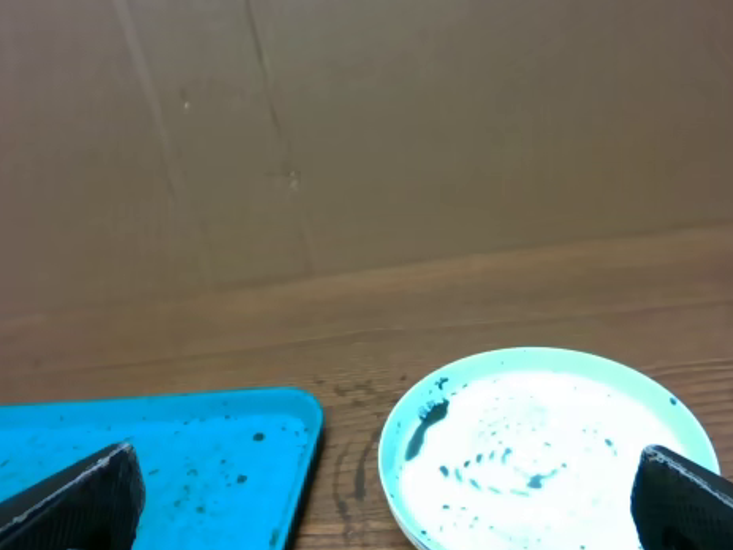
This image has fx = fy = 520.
The left/right gap between the gripper fingers and the plate near (x=518, y=433) measures 8 centimeters to the right.
Measured along the approach axis, the fingertips are short of the plate near (x=518, y=433) by 19 centimeters.
